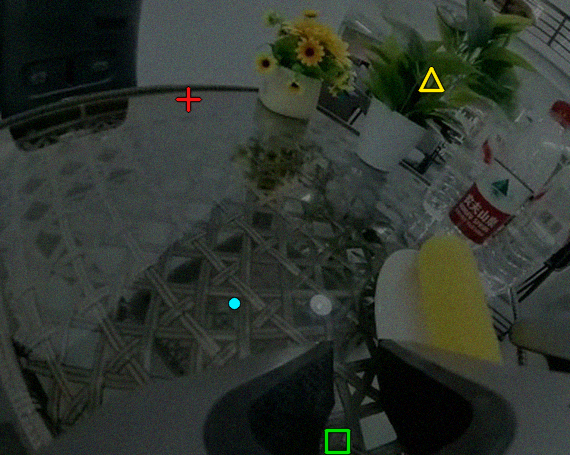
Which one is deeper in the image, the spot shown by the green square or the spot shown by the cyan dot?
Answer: The spot shown by the cyan dot.
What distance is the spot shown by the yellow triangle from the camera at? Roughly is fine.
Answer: Around 9 inches.
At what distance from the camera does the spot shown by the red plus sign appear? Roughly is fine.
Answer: Around 14 inches.
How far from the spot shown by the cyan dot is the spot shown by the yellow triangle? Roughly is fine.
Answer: Around 13 inches.
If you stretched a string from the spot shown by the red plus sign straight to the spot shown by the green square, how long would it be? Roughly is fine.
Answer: Around 18 inches.
